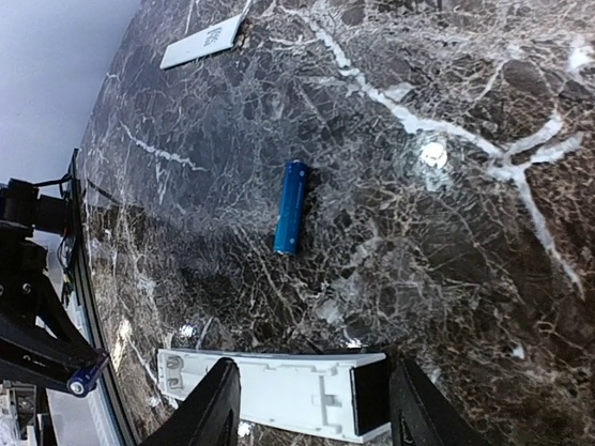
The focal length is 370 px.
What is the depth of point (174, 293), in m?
0.24
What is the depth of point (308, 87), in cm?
18.6
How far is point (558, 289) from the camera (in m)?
0.09
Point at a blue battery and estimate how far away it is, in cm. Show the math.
Pixel: (295, 168)
Edges: (284, 253), (297, 160)
Size in pixels = √((297 - 284)² + (253 - 160)²) = 94 px
Actual size ≈ 4.2 cm
Distance from the camera = focal length · actual size / size in pixels = 370 · 4.2 / 94 = 16.5 cm
